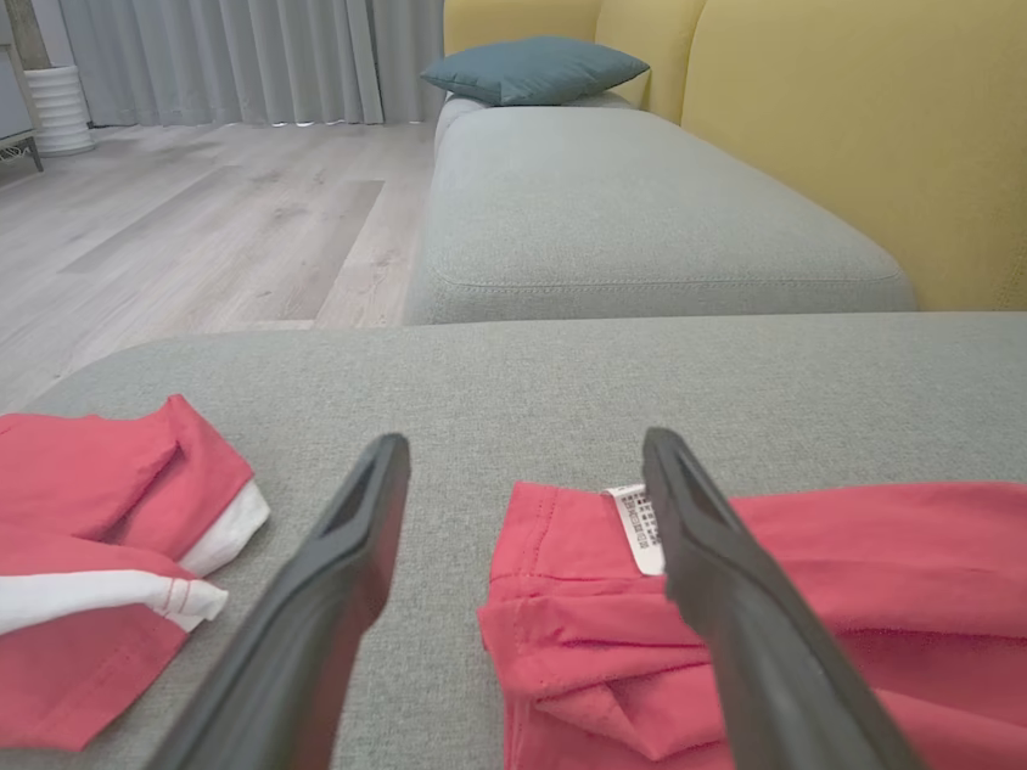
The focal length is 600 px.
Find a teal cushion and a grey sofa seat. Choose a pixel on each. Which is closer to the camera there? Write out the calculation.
Teal cushion: at (548, 69), depth ≈ 154.5 cm
Grey sofa seat: at (818, 400), depth ≈ 33.0 cm
Depths: 33.0 < 154.5
Answer: grey sofa seat
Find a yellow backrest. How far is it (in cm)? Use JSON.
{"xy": [1017, 94], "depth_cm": 55.5}
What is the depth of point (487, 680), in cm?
19.8
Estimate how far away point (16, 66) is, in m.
2.272
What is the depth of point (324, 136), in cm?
306.5
